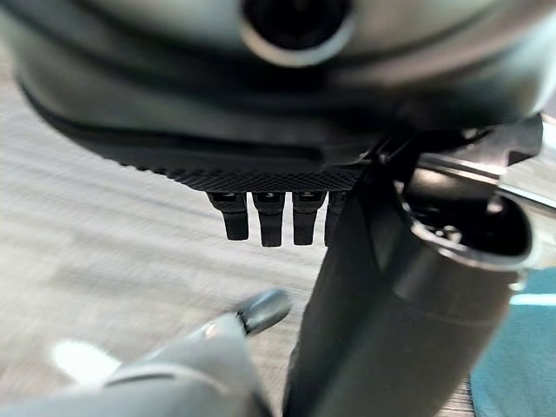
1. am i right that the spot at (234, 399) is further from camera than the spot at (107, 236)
no
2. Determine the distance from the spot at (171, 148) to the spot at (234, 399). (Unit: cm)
30.8 cm
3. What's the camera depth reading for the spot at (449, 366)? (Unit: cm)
6.3 cm
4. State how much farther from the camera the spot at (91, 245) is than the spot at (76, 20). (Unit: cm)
50.5 cm
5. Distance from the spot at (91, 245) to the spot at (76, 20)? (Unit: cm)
63.7 cm
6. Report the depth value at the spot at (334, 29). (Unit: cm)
4.1 cm
